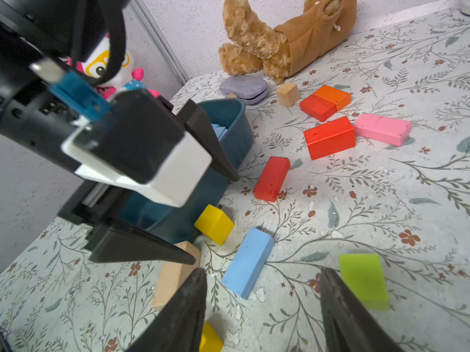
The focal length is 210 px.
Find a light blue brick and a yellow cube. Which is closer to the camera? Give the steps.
Light blue brick: pixel (244, 270), depth ≈ 20.6 cm
Yellow cube: pixel (213, 223), depth ≈ 24.1 cm
Depths: 20.6 < 24.1
Closer to the camera: light blue brick
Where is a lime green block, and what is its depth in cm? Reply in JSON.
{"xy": [361, 268], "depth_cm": 15.7}
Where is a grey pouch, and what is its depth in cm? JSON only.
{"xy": [248, 87], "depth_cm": 43.3}
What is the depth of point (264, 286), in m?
0.204
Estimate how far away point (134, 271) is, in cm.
28.0
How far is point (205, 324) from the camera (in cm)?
19.4
